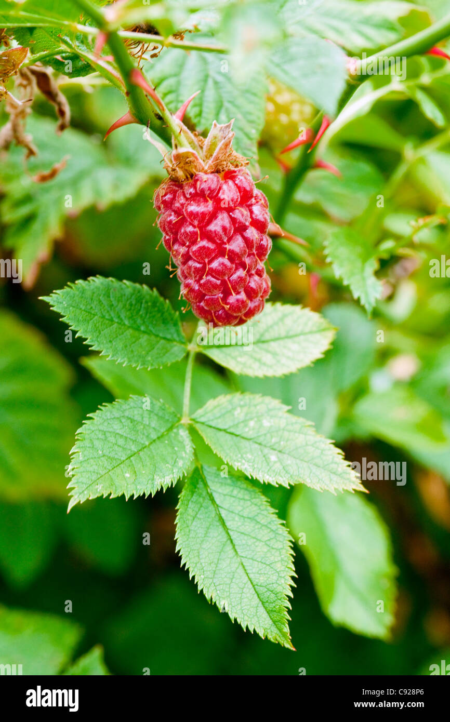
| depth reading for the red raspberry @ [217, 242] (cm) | 15.6 |
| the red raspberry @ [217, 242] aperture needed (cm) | 1.8 |
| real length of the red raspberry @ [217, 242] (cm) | 2.9 |
